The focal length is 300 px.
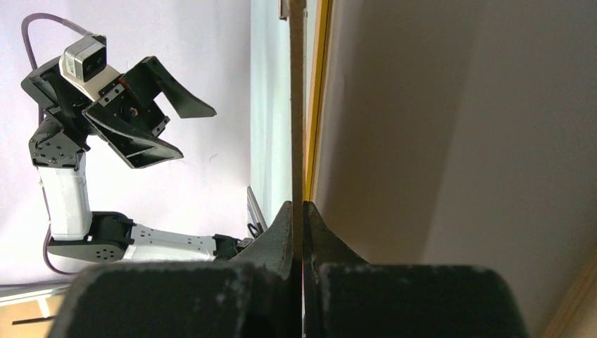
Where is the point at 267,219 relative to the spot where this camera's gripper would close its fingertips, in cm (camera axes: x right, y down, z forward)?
(-9.0, 11.4, 66.5)

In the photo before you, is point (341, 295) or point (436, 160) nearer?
point (341, 295)

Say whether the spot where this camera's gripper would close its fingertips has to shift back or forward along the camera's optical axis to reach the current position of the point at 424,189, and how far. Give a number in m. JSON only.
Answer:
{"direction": "forward", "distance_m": 0.079}

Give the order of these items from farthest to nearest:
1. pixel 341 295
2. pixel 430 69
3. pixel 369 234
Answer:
pixel 369 234
pixel 430 69
pixel 341 295

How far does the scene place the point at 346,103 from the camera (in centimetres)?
33.6

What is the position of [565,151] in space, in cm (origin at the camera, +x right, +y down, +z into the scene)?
(12.2, -0.9, 13.8)

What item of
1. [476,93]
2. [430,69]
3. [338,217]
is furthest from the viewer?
[338,217]

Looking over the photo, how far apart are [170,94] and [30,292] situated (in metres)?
0.955

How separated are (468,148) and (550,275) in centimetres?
7.9

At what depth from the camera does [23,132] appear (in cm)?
80.0

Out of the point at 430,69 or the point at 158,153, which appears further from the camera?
the point at 158,153

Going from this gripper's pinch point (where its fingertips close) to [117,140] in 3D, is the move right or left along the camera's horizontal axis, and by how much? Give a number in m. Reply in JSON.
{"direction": "left", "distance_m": 0.242}

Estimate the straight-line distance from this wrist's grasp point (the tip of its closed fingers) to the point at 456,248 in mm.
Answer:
123

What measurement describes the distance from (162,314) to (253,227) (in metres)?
0.964

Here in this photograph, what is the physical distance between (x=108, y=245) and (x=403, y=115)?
2.030 feet

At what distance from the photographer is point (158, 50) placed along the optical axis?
82.4 cm

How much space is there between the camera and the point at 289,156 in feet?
1.862

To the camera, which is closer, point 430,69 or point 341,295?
point 341,295

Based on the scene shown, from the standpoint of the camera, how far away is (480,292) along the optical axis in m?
0.032

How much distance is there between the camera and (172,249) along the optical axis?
687mm

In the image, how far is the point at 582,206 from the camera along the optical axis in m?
0.133

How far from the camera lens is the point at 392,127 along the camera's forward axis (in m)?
0.260

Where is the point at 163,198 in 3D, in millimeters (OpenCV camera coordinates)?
(-454, 92, 998)

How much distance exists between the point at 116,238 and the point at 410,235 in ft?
1.983

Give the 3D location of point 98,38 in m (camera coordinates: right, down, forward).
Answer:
(-0.259, -0.169, 0.383)

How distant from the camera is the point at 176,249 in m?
0.693

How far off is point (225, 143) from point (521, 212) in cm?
91.3
